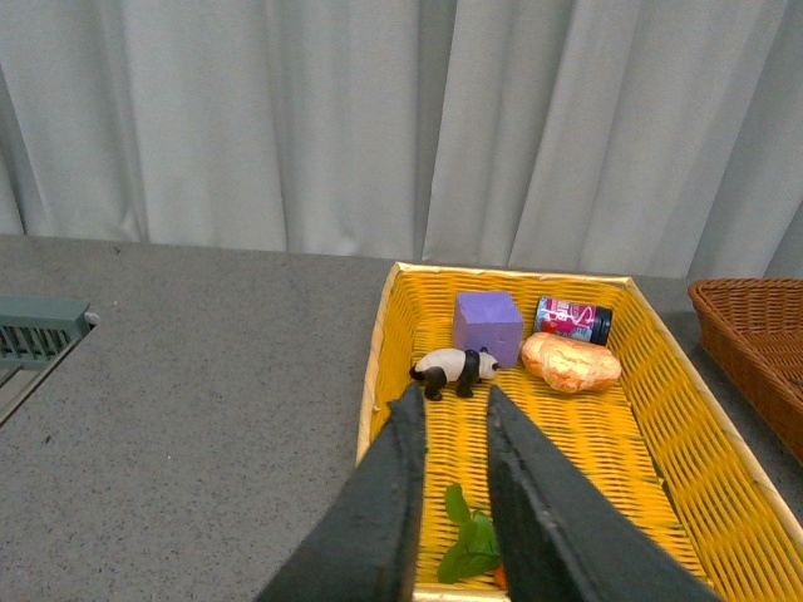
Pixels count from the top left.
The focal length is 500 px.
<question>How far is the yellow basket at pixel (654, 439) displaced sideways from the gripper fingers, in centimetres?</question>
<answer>right: 21.8</answer>
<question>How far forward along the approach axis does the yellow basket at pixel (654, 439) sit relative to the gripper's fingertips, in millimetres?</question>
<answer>249</answer>
